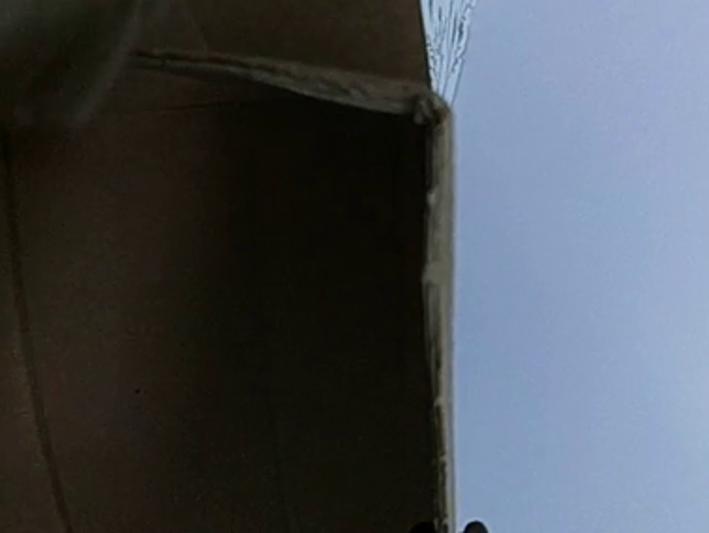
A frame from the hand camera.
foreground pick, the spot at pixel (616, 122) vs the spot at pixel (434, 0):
the spot at pixel (434, 0)
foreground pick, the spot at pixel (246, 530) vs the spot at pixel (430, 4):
the spot at pixel (246, 530)
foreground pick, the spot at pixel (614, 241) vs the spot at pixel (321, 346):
the spot at pixel (321, 346)
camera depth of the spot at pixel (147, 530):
15.5 cm
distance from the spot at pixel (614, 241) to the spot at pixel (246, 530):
41.6 cm
